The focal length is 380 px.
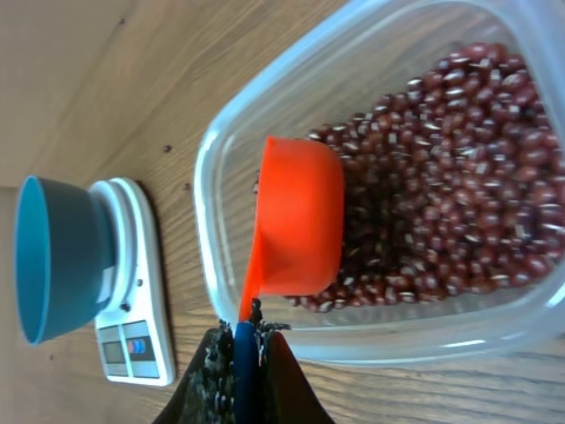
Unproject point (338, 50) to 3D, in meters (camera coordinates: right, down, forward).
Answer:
(0.020, -0.059, 0.141)

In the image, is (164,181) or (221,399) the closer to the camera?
(221,399)

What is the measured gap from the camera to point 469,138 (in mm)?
148

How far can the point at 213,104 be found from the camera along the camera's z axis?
319mm

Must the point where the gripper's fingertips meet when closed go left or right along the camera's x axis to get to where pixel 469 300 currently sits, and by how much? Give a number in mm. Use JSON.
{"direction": "right", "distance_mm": 74}

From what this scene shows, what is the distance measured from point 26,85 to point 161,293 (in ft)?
1.47

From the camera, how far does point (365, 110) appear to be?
178 millimetres

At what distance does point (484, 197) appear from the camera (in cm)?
14.3

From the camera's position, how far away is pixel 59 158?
67.7 cm

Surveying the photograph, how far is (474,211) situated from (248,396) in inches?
4.47

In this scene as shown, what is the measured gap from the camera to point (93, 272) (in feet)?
1.11

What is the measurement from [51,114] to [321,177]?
0.70 metres

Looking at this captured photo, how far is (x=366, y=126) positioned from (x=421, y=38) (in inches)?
1.98

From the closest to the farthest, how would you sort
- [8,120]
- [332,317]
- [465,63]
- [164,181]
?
[465,63]
[332,317]
[164,181]
[8,120]

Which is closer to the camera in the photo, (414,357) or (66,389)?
(414,357)

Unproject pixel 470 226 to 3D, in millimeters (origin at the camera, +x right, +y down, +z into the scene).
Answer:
(69, 5, 146)

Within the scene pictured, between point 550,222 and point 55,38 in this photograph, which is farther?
point 55,38

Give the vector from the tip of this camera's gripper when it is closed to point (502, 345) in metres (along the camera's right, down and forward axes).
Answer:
(0.062, 0.000, 0.006)

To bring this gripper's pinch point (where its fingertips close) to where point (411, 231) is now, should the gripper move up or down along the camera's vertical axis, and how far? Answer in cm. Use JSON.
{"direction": "up", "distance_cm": 2.6}

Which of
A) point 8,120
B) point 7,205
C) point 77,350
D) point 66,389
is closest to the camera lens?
point 77,350

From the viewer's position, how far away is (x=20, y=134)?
71.6cm

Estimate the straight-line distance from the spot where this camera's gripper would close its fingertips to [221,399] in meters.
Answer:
0.03

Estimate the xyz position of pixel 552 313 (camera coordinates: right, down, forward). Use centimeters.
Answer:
(6.4, 2.4, 9.4)

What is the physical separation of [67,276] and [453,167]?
30.8 centimetres

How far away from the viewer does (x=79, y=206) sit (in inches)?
13.58

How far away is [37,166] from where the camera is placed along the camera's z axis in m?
0.81
